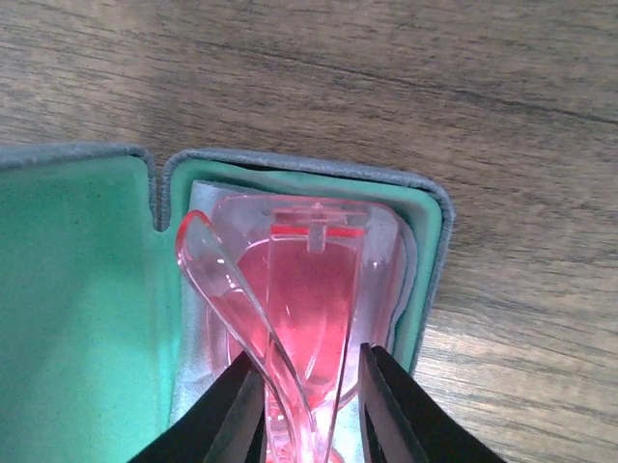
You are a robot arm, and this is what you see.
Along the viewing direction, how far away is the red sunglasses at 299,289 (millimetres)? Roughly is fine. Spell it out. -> Ninety-nine millimetres
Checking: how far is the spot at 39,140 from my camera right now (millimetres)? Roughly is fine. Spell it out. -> One hundred ten millimetres
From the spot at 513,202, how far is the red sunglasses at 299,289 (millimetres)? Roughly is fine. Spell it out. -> Fifty-seven millimetres
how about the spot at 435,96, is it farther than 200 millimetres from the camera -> No
